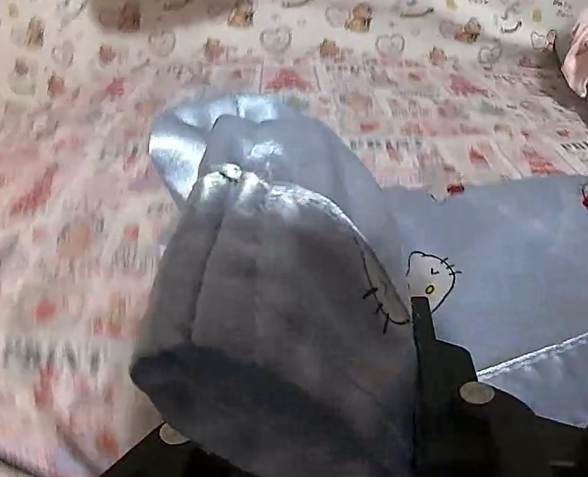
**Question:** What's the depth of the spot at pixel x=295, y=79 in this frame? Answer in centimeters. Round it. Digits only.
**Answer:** 38

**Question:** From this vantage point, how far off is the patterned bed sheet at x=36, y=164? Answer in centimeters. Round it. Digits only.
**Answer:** 28

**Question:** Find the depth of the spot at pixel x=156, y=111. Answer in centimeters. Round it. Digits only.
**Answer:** 33

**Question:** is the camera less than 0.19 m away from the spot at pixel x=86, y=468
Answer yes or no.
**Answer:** yes

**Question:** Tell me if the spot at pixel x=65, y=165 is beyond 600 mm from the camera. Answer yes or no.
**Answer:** no

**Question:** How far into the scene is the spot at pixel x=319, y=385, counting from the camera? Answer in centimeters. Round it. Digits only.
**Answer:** 7

